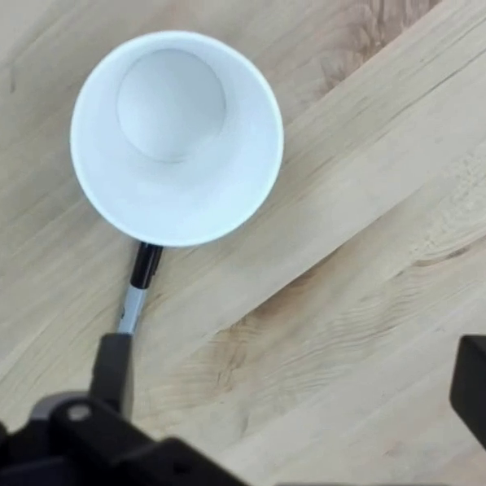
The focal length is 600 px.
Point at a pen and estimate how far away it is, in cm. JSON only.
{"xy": [141, 265], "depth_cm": 37.3}
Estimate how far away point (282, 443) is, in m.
0.456
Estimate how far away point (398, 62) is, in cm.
33.9
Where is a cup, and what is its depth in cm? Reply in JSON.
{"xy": [177, 127], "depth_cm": 34.2}
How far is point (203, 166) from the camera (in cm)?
33.5
